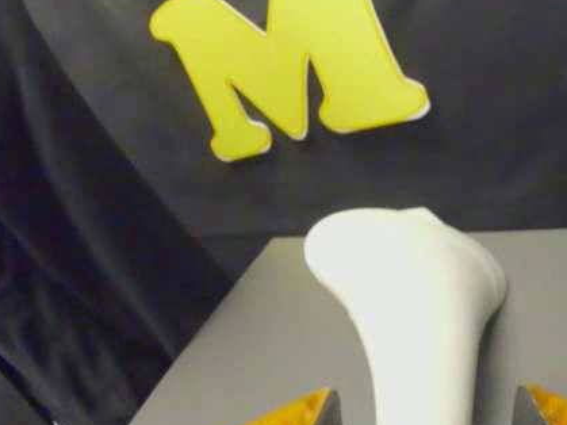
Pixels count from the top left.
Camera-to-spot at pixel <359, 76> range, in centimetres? 48.6
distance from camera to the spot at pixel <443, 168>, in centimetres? 54.2
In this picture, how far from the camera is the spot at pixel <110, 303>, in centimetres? 27.1
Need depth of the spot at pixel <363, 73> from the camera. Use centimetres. 48.2
